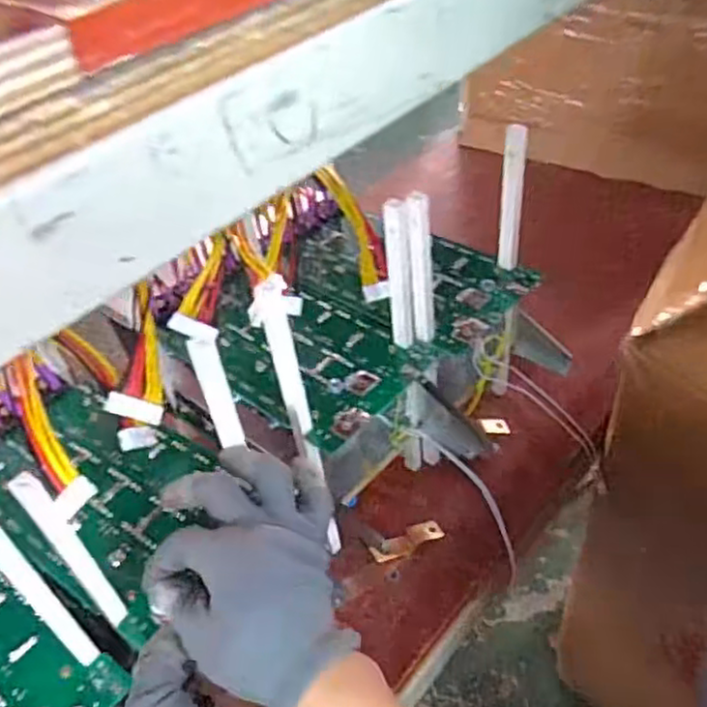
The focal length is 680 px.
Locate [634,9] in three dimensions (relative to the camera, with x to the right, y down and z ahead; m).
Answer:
(0.378, -0.461, 0.936)

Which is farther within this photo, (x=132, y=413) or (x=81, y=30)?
(x=132, y=413)

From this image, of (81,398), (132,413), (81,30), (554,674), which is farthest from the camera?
(554,674)

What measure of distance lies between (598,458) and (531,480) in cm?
7.8

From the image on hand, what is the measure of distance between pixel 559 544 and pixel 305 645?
31.68 inches

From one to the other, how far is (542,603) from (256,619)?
2.599 feet

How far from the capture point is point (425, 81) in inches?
10.11

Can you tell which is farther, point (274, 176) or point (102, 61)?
point (274, 176)

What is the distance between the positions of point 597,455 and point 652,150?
0.562 meters

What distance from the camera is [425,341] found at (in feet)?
1.805

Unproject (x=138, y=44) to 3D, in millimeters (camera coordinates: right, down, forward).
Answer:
(-53, -76, 170)

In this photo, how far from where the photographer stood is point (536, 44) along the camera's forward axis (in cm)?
105.6

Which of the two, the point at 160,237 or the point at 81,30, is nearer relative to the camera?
the point at 81,30

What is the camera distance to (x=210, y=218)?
20.7 cm

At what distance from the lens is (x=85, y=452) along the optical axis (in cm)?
51.8

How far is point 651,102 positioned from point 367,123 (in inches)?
35.04

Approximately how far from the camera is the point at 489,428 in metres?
0.697

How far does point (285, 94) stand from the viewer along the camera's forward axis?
0.210 metres

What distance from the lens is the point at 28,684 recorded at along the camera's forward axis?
1.238 feet

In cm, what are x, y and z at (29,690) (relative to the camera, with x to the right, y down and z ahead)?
(-18.2, 18.9, 37.4)

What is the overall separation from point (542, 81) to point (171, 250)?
102.3 cm

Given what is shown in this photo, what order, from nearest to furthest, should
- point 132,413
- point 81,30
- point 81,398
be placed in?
point 81,30, point 132,413, point 81,398

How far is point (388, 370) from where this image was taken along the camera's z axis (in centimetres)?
53.6
